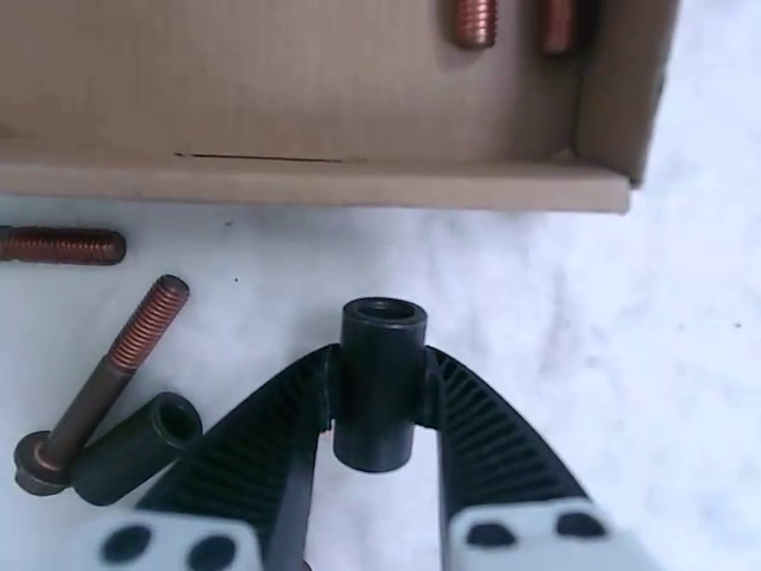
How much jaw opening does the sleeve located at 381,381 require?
The sleeve located at 381,381: about 18mm.
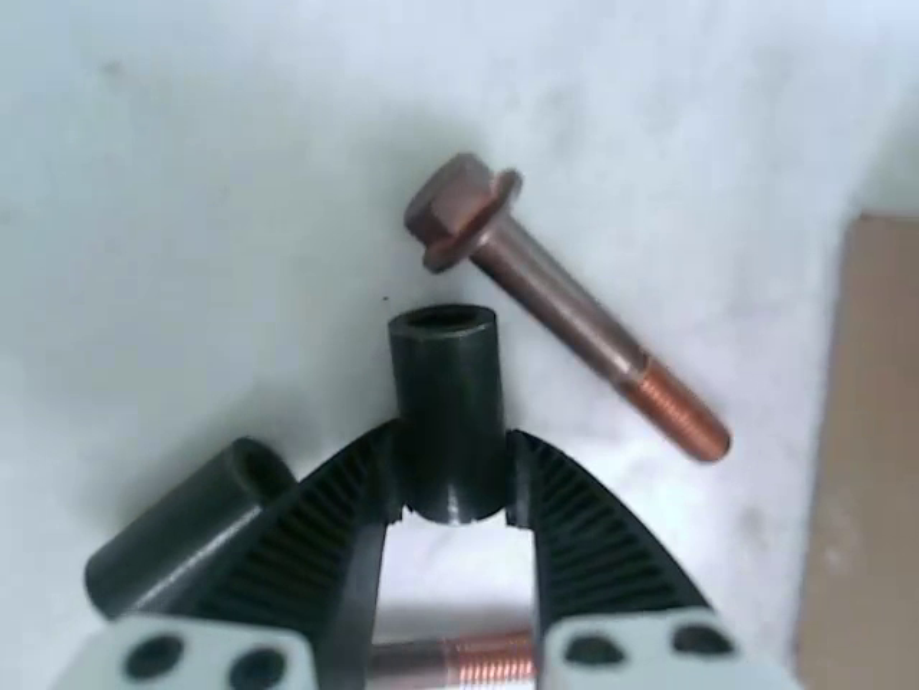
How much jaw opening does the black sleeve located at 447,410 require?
The black sleeve located at 447,410: about 18mm.
